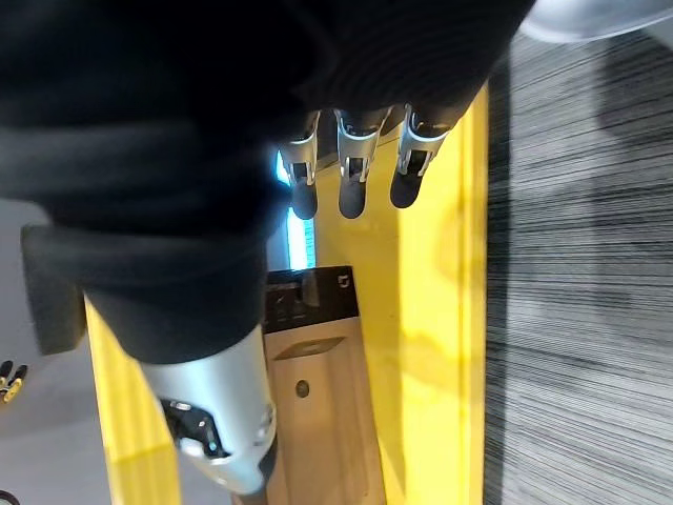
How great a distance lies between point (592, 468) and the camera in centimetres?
47.8

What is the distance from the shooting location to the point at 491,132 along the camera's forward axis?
0.574 metres

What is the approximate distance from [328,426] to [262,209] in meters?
0.646

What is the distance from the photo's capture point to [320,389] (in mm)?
612

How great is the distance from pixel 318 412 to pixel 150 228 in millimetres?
624

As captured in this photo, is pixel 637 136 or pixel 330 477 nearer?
pixel 637 136

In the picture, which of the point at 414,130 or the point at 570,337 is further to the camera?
the point at 570,337

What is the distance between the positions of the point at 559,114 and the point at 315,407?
0.644 meters

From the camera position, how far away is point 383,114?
118mm

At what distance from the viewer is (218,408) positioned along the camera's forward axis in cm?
8.7

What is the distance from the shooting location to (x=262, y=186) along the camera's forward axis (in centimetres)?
6.1

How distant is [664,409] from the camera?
1.334ft

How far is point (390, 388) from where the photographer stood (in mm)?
620

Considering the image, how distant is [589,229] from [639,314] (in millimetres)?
131

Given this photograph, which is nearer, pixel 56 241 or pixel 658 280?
pixel 56 241

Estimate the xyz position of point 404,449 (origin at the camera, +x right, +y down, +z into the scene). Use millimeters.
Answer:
(149, 356, 612)

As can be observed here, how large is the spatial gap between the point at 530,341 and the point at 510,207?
23.3cm

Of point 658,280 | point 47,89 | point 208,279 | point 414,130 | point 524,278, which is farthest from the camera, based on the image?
point 524,278

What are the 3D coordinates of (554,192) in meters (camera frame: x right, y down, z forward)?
(0.361, -0.116, 0.501)

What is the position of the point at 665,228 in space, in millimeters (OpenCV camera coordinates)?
(435, -47, 399)

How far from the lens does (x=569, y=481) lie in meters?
0.505

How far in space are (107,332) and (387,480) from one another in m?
0.622

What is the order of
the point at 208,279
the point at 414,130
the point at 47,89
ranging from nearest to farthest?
the point at 47,89
the point at 208,279
the point at 414,130
